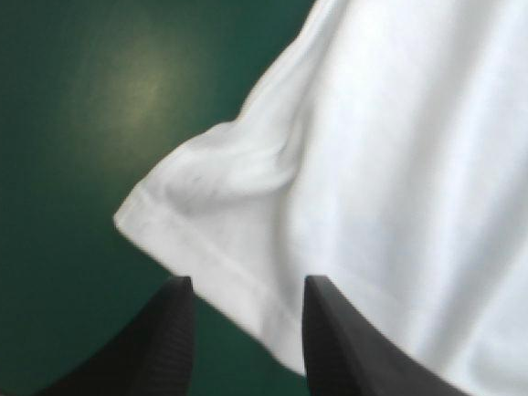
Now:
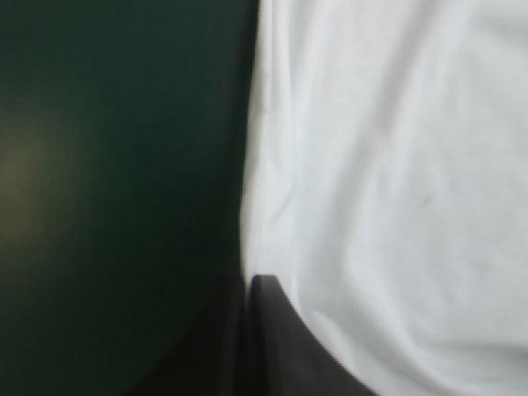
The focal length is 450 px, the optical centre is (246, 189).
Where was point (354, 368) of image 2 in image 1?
[516, 355]
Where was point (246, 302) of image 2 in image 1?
on the gripper
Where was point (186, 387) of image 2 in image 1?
on the gripper
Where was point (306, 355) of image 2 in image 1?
on the gripper
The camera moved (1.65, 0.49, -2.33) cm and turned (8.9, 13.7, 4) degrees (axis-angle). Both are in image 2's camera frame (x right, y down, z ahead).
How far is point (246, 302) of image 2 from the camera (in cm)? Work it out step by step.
Match in image 1: it moves with the camera, so can't triangulate
Estimated depth ≈ 10.6 cm
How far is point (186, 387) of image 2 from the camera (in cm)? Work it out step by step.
Match in image 1: it moves with the camera, so can't triangulate
Estimated depth ≈ 6.9 cm
